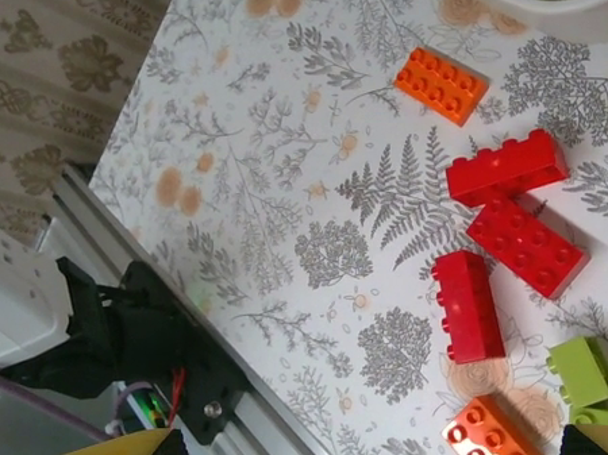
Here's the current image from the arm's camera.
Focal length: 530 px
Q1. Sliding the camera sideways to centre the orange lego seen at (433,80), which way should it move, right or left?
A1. right

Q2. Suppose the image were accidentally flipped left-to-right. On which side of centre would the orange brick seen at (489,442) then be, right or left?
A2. left

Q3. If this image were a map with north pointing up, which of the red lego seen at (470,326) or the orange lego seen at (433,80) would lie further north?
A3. the orange lego

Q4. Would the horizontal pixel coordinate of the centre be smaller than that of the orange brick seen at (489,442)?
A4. yes

